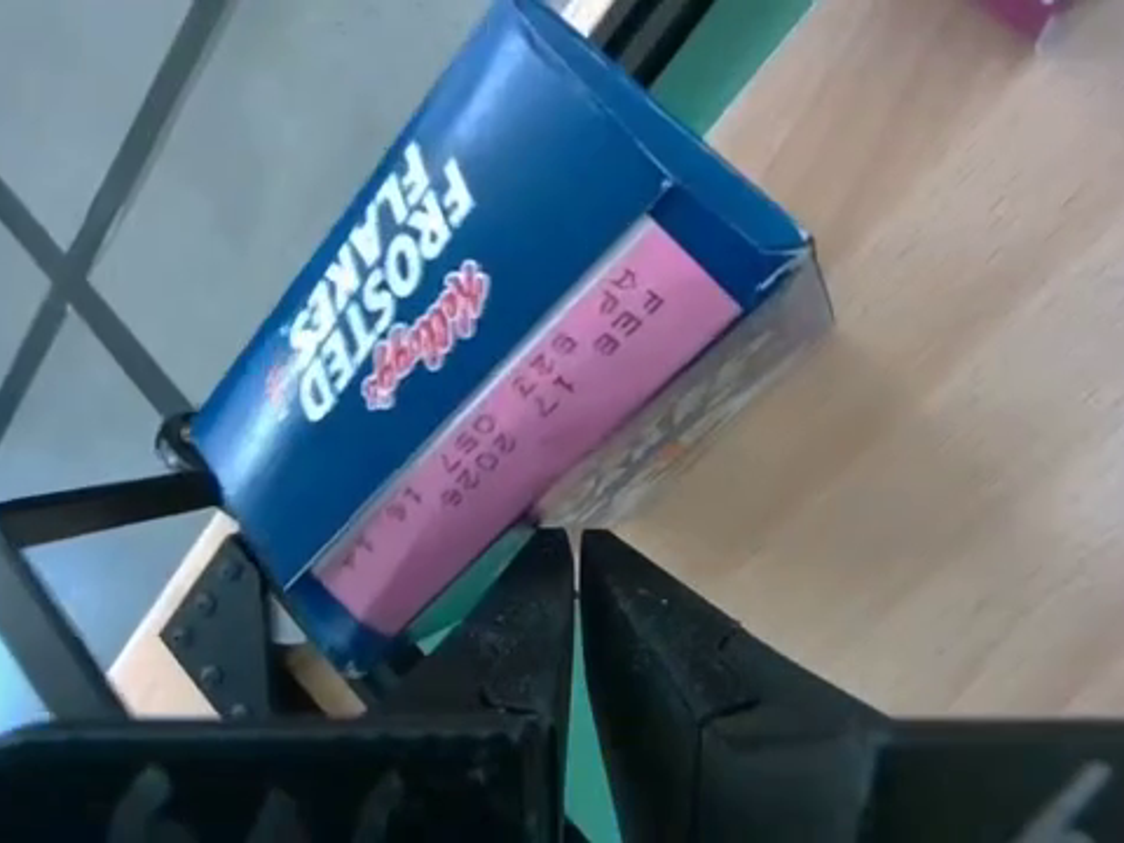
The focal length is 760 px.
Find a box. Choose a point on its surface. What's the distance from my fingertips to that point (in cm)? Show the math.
Where the fingertips would meet: at (575, 561), depth ≈ 11.0 cm
Box: at (549, 268), depth ≈ 7.6 cm
Forward = object depth − fingertip depth = 7.6 − 11.0 = -3.4 cm
Right of the fingertips ≈ -0.6 cm
Down from the fingertips ≈ -3.5 cm
Straight-line distance = √(forward² + right² + down²) = √((-3.4)² + (-0.6)² + (-3.5)²) = 4.9 cm
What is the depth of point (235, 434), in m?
0.099
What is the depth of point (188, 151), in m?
1.370
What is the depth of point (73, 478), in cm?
155.4
